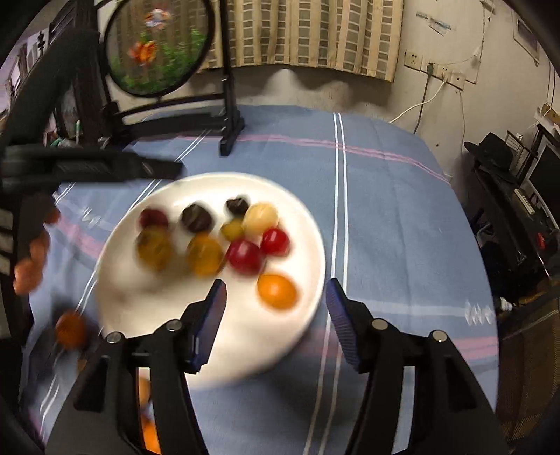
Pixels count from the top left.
Question: Distance of the spot at pixel (111, 321) from the lens? (in m)
Answer: 0.153 metres

Question: Distance of the spot at pixel (364, 260) from the lens? (in m)
Answer: 0.223 metres

Question: Distance of the spot at pixel (195, 241) from the lens? (in m)
Answer: 0.207 metres

Question: Distance of the spot at pixel (297, 401) from the lens? (in m)
Answer: 0.137 metres

Question: Distance of the spot at pixel (288, 355) from the lens? (in m)
Answer: 0.166 metres

Question: Distance of the spot at pixel (277, 61) from the lens? (in m)
Answer: 0.754 metres

Question: Compute the depth of the spot at pixel (255, 274) in camera coordinates. (in m)
Answer: 0.206 metres

